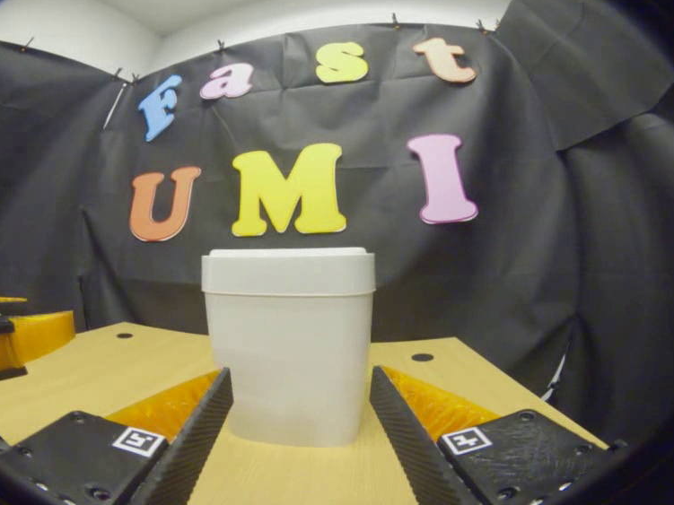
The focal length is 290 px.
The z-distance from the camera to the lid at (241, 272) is 300 mm.
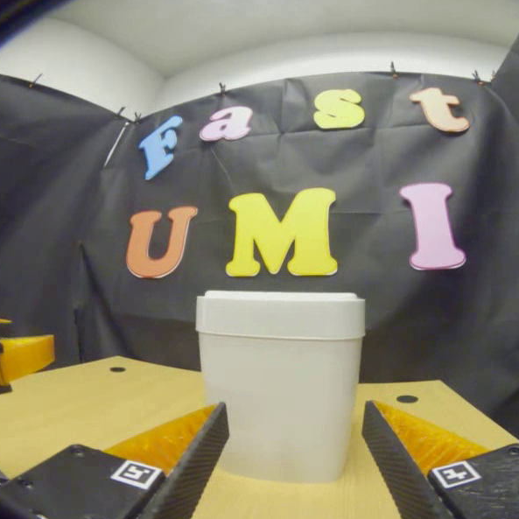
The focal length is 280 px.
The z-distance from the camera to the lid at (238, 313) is 300 mm.
